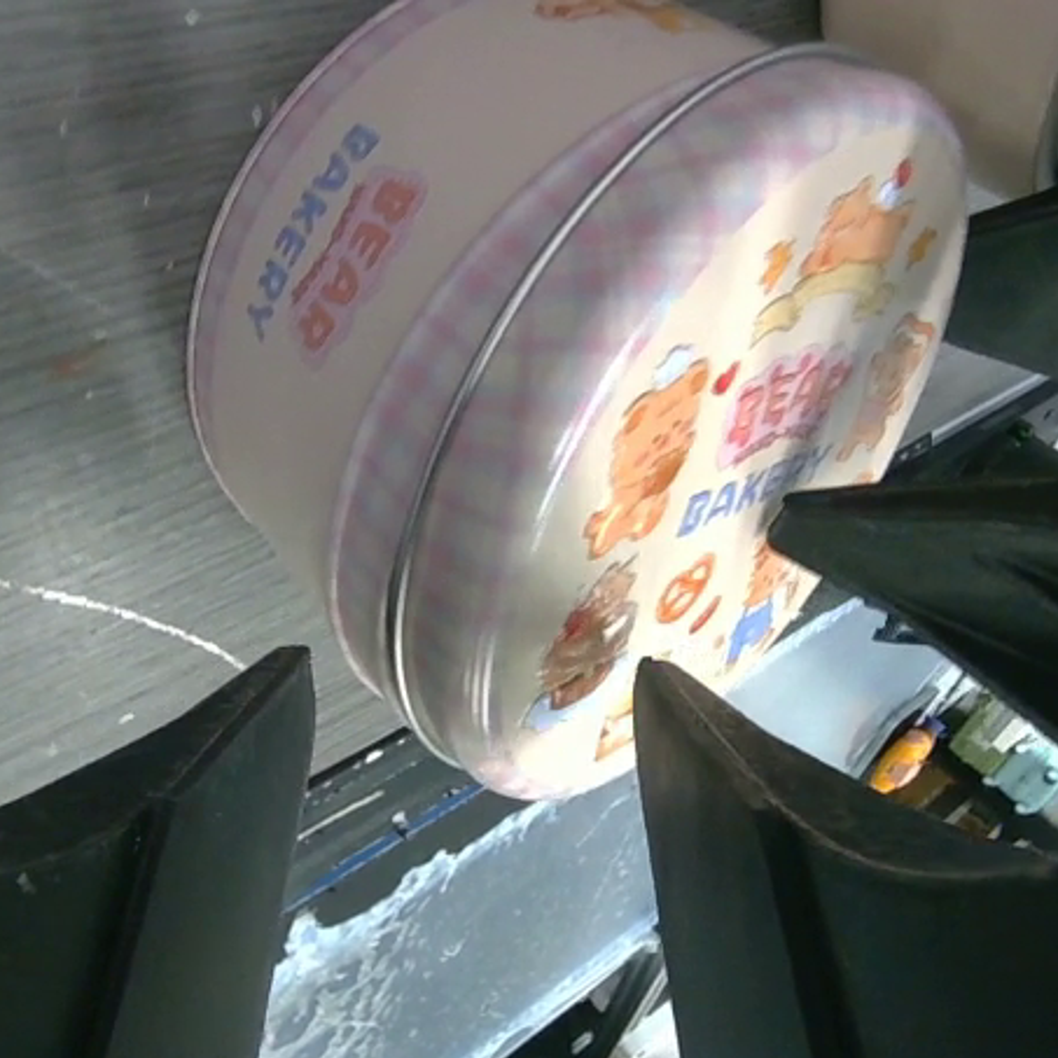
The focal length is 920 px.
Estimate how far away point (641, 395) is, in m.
0.116
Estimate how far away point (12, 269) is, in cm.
13.4
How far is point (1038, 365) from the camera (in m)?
0.200
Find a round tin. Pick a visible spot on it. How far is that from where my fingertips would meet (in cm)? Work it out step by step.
Where the fingertips would meet: at (471, 669), depth ≈ 14.9 cm
Round tin: at (568, 281), depth ≈ 10.9 cm
Forward = object depth - fingertip depth = 10.9 - 14.9 = -4.0 cm
Right of the fingertips ≈ 1.2 cm
Down from the fingertips ≈ -5.1 cm
Distance = √(forward² + right² + down²) = √((-4.0)² + 1.2² + (-5.1)²) = 6.6 cm
